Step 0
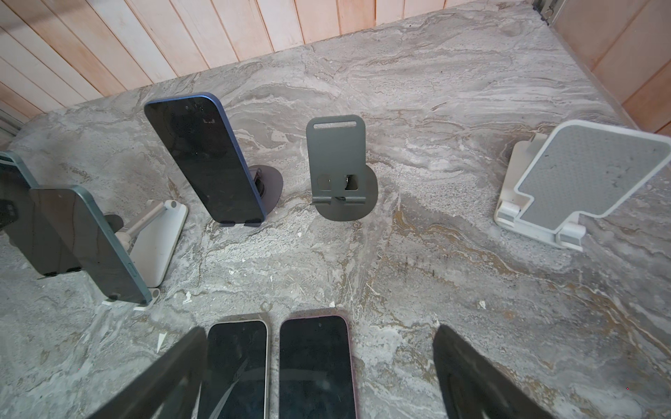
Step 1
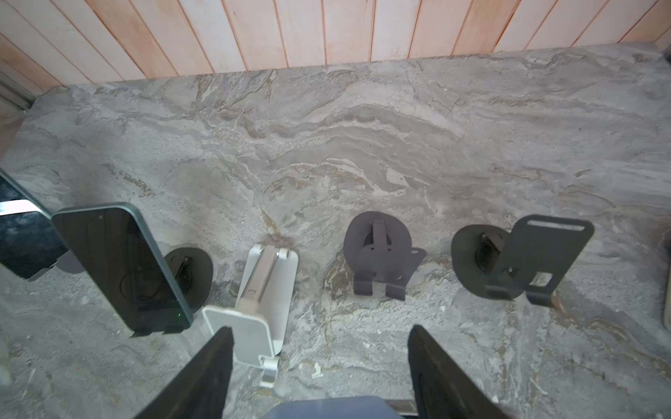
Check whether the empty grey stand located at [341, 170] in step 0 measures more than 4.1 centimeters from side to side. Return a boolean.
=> true
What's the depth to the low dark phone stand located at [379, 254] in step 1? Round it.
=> 22 centimeters
